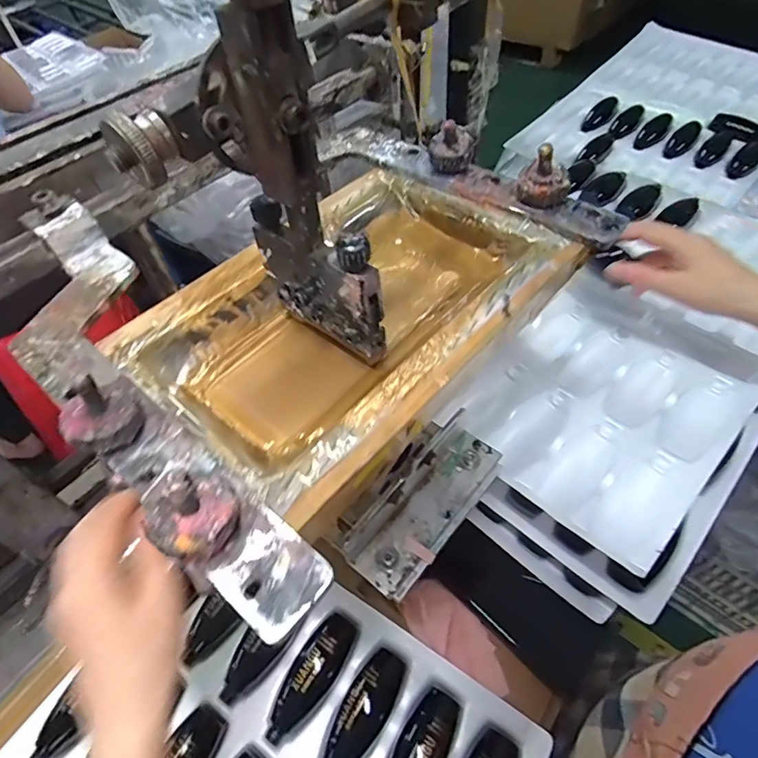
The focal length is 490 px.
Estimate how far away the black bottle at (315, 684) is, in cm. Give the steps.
Edges: (349, 617), (267, 740)
Actual span ≈ 12.1 cm
Apparent span = √((349 − 267)² + (740 − 617)²) = 148 px
Distance = focal length × actual span ÷ apparent span = 490 × 12.1 ÷ 148 = 40.1 cm
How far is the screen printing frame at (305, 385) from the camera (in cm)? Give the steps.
Edges: (579, 244), (298, 532)
Actual span ≈ 23.4 cm
Apparent span = √((579 − 298)² + (532 − 244)²) = 402 px
Distance = focal length × actual span ÷ apparent span = 490 × 23.4 ÷ 402 = 28.5 cm
